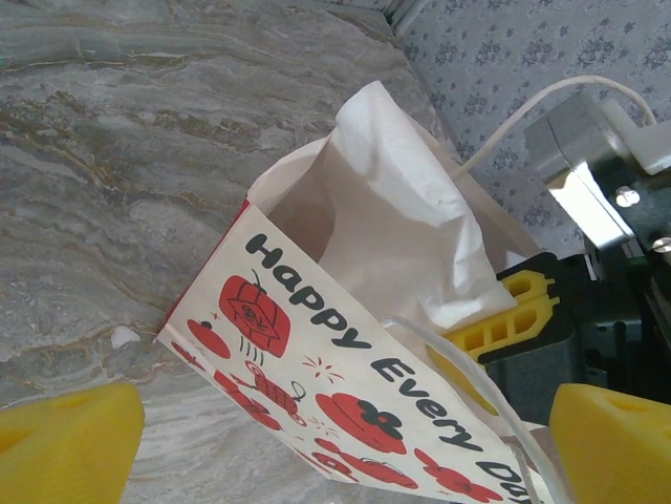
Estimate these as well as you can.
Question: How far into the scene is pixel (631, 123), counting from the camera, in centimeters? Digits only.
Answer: 11.5

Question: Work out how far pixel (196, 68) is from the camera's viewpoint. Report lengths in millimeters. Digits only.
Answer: 495

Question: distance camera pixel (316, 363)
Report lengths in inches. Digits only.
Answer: 8.4

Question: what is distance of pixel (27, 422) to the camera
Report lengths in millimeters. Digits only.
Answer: 71

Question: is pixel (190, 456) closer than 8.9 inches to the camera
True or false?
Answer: False.

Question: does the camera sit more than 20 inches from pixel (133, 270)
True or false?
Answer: False.

